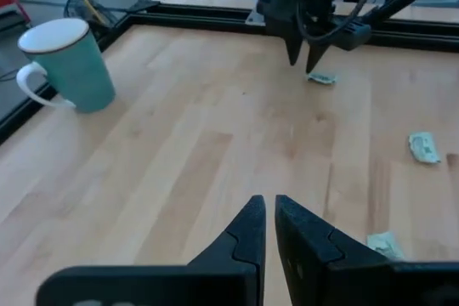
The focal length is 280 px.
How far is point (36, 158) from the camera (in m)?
0.39
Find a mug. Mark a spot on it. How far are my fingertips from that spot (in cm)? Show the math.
Where the fingertips would meet: pixel (267, 204), depth ≈ 11.0 cm
Mug: pixel (57, 43), depth ≈ 36.4 cm
Ahead = object depth − fingertip depth = 36.4 − 11.0 = 25.4 cm
Right of the fingertips ≈ -25.7 cm
Down from the fingertips ≈ -16.9 cm
Straight-line distance = √(ahead² + right² + down²) = √(25.4² + (-25.7)² + (-16.9)²) = 39.9 cm
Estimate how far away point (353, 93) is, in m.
0.43
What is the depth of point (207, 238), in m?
0.30
